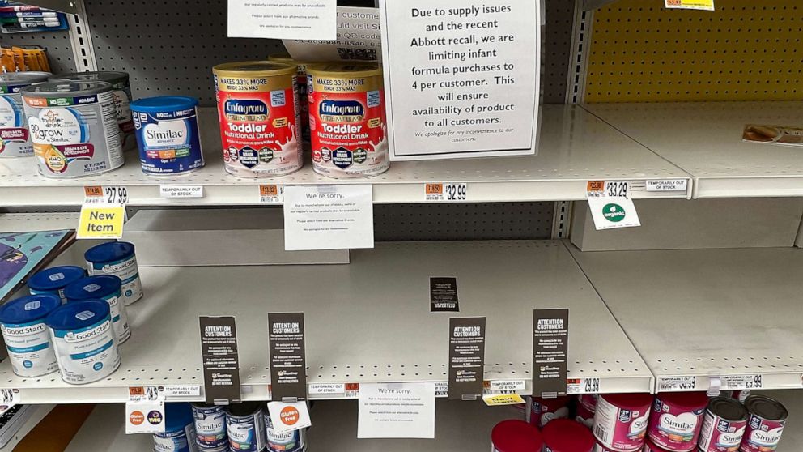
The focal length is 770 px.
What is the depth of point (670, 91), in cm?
170.3
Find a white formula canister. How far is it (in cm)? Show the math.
Pixel: (73, 128)
Endpoints: (40, 83), (105, 172)
Apparent size = sqrt((105 - 40)**2 + (172 - 83)**2) = 110 px
Physical size ~ 16.6 cm
Distance = focal length * physical size / apparent size = 770 * 16.6 / 110 = 116.2 cm
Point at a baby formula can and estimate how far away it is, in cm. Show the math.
Pixel: (258, 118)
Endpoints: (249, 61), (269, 176)
Apparent size = sqrt((269 - 249)**2 + (176 - 61)**2) = 117 px
Physical size ~ 17.5 cm
Distance = focal length * physical size / apparent size = 770 * 17.5 / 117 = 115.2 cm
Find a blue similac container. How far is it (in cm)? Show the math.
Pixel: (167, 134)
Endpoints: (158, 97), (177, 173)
Apparent size = sqrt((177 - 158)**2 + (173 - 97)**2) = 78 px
Physical size ~ 12.1 cm
Distance = focal length * physical size / apparent size = 770 * 12.1 / 78 = 119.4 cm
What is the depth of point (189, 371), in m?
1.34
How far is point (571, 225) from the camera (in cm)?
181.9
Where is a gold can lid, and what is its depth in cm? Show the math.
Pixel: (254, 69)
Endpoints: (212, 70), (297, 69)
Apparent size = sqrt((297 - 212)**2 + (70 - 69)**2) = 85 px
Physical size ~ 12.7 cm
Distance = focal length * physical size / apparent size = 770 * 12.7 / 85 = 115.0 cm
